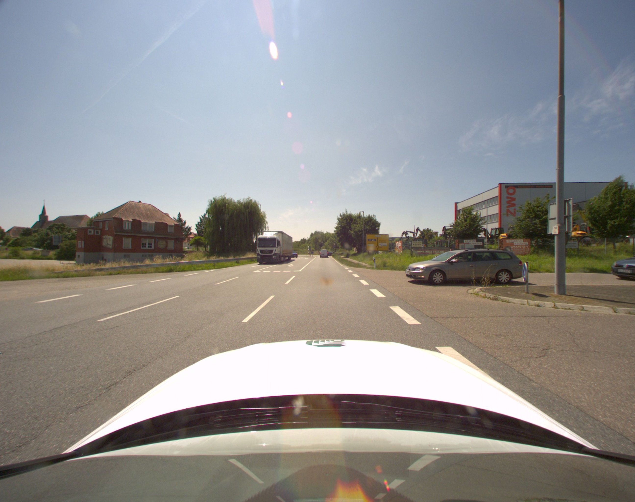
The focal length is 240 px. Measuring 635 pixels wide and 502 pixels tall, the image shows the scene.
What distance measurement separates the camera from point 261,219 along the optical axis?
52590 mm

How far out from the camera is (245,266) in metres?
23.2

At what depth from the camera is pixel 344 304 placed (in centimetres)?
659

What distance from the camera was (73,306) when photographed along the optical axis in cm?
694

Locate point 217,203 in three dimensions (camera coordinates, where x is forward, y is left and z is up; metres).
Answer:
(51.13, 22.37, 9.72)

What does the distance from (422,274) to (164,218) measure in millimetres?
59671

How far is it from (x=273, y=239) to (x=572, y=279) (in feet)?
80.8

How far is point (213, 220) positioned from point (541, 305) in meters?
55.5

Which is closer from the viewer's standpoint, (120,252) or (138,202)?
(120,252)

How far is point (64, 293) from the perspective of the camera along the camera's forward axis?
9227mm

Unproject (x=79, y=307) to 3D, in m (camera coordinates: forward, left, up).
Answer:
(6.66, 6.80, -1.61)

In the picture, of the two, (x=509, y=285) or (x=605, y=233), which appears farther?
(x=605, y=233)

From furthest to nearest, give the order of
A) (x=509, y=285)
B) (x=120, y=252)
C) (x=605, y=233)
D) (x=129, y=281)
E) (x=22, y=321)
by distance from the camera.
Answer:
(x=120, y=252) > (x=605, y=233) > (x=129, y=281) > (x=509, y=285) > (x=22, y=321)

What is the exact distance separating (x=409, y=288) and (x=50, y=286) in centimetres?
1690

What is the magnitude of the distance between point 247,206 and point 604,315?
52736 millimetres

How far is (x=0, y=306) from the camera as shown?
711cm

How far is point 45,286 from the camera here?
39.8 feet

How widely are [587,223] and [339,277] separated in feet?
103

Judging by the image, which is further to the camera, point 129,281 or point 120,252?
point 120,252

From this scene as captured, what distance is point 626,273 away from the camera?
10340 millimetres

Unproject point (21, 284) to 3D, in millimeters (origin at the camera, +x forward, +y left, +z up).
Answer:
(13252, 16767, -1915)

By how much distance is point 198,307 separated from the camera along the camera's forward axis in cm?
655

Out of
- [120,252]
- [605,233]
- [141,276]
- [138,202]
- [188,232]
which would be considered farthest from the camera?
[188,232]
